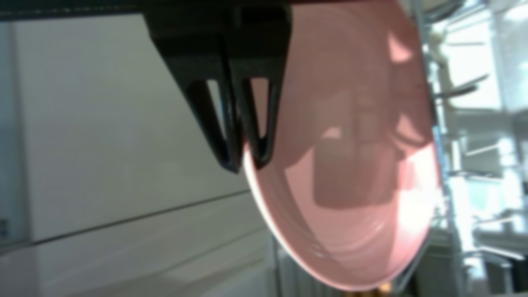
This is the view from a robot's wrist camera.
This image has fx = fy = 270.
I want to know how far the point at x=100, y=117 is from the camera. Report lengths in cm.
approximately 30.5 centimetres

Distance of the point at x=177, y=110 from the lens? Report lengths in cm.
approximately 38.0 centimetres

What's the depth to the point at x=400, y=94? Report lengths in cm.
approximately 20.6 centimetres

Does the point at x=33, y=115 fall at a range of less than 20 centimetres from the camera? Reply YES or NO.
NO

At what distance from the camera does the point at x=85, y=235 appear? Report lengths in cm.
approximately 28.3 centimetres

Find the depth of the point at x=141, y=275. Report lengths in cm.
approximately 32.1 centimetres

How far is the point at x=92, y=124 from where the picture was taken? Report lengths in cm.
approximately 29.8 centimetres

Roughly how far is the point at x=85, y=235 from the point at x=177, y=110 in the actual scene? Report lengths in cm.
approximately 18.7 centimetres

